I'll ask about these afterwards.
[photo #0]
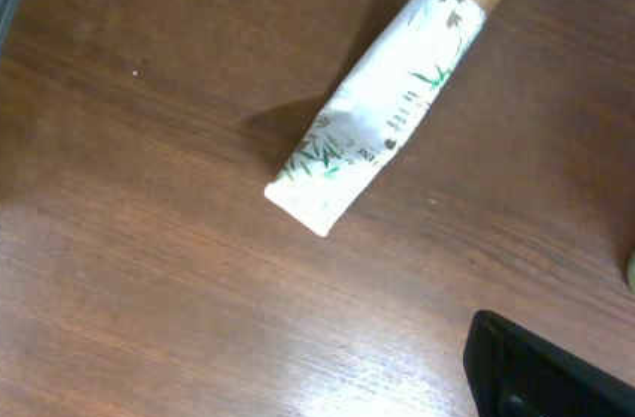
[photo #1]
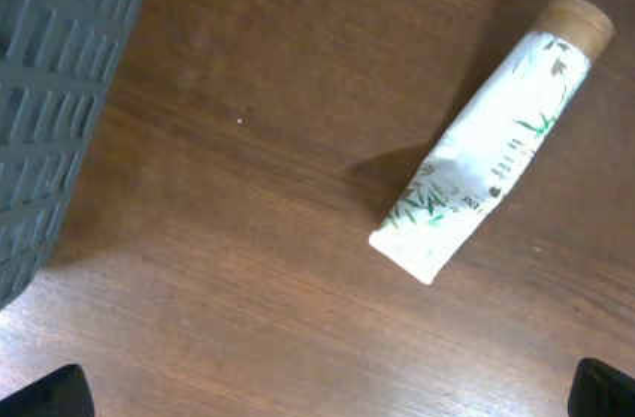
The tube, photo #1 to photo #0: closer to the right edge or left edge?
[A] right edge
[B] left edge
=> B
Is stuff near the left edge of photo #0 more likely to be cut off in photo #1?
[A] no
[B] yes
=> A
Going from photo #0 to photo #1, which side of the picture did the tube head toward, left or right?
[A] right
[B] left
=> A
